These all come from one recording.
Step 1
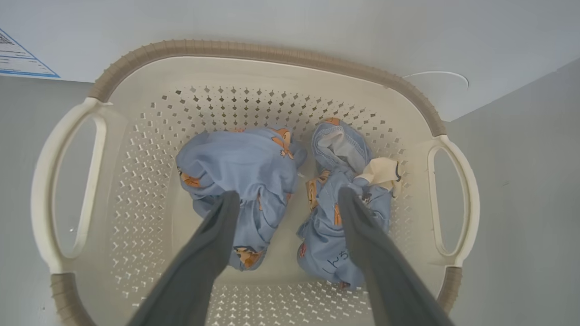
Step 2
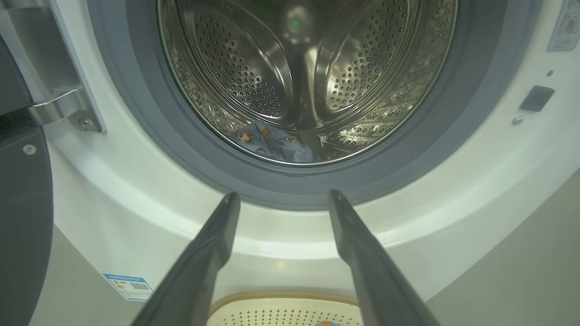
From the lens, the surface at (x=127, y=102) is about 176 millimeters away.
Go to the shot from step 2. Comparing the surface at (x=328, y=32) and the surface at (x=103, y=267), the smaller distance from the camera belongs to the surface at (x=103, y=267).
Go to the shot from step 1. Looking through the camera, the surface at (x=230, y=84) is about 224 millimeters away.
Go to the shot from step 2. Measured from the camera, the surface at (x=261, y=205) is 260 millimeters away.
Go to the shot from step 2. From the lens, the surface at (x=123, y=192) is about 227 millimeters away.
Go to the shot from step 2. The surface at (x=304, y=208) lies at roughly 264 millimeters from the camera.
